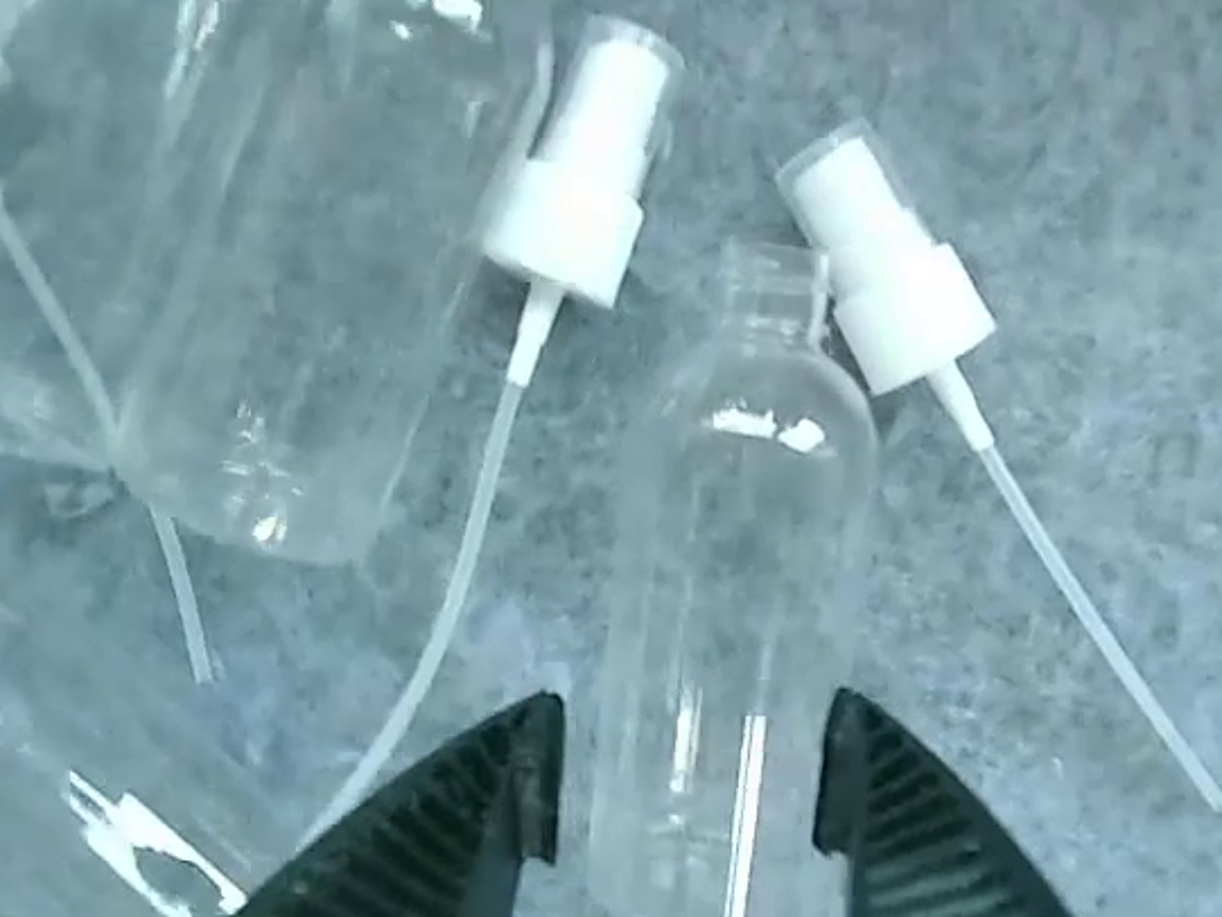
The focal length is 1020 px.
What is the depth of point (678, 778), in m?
0.200
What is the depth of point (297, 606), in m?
0.193
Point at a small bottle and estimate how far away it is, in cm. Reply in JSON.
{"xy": [53, 778], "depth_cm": 19.7}
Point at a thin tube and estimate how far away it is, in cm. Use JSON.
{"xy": [1080, 604], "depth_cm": 19.6}
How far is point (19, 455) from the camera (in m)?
0.186
